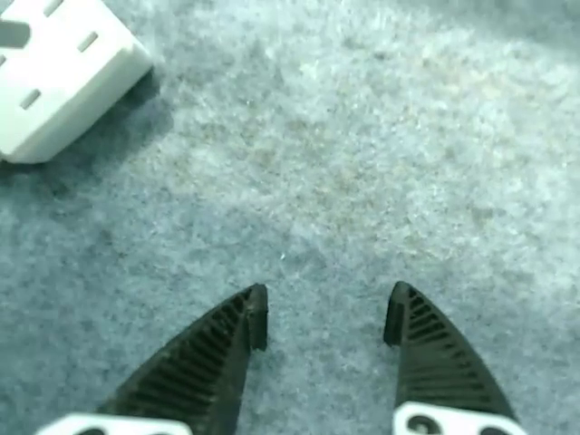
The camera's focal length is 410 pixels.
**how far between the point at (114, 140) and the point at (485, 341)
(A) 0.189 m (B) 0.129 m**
(B)

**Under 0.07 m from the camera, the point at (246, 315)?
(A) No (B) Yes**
(A)

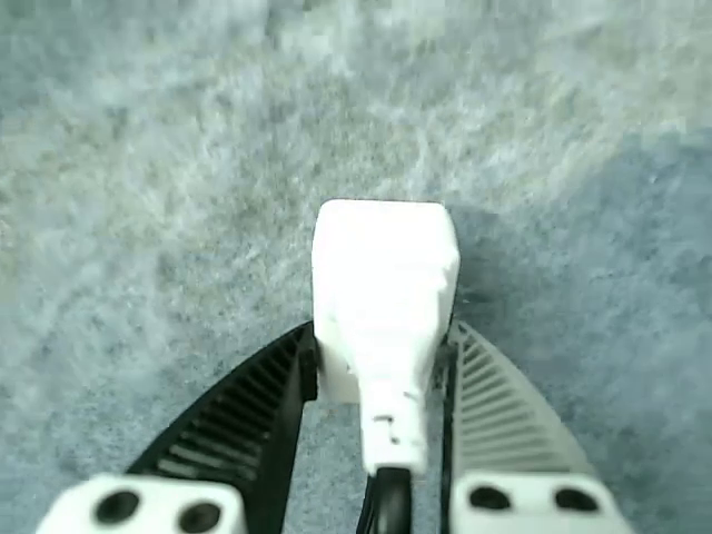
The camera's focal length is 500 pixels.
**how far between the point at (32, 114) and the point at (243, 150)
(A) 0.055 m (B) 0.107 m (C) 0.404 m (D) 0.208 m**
(A)

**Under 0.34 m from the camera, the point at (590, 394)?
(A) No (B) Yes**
(B)

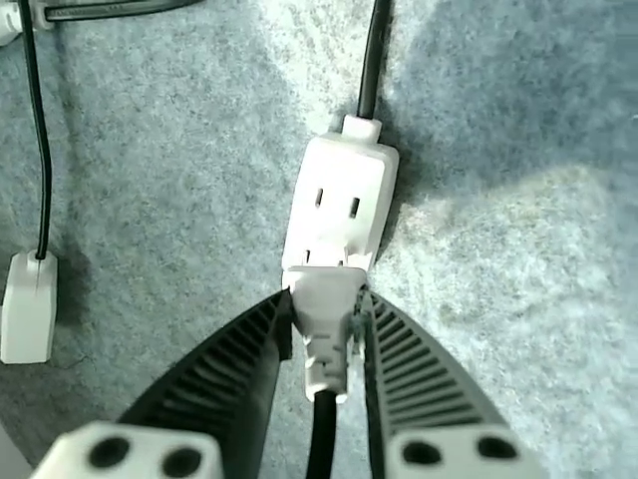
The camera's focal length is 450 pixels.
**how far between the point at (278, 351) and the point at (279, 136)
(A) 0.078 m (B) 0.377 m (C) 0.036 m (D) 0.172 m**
(A)

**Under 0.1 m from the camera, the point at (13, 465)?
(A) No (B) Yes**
(A)

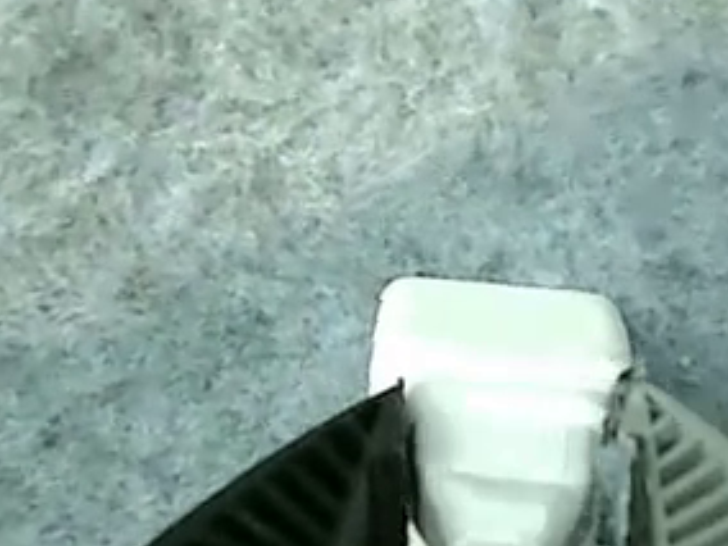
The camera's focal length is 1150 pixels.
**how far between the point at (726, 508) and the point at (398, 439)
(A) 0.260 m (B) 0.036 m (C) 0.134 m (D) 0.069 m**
(B)

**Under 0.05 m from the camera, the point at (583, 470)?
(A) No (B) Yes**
(A)

